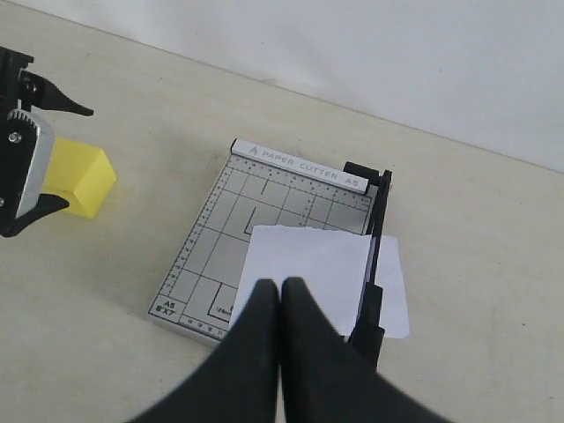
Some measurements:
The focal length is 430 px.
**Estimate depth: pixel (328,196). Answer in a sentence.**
The image puts pixel (328,196) at a depth of 490 mm.

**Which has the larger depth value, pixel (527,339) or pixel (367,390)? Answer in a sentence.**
Out of pixel (527,339) and pixel (367,390), the one further from the camera is pixel (527,339).

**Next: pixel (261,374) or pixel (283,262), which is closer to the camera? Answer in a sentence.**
Of pixel (283,262) and pixel (261,374), the one nearer the lens is pixel (261,374).

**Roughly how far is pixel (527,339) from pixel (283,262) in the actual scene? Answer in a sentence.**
The Euclidean distance from pixel (527,339) to pixel (283,262) measures 261 mm.

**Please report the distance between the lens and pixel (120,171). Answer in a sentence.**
Seen from the camera, pixel (120,171) lies at a depth of 542 mm.

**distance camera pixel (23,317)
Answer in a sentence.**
The distance from the camera to pixel (23,317) is 443 mm.

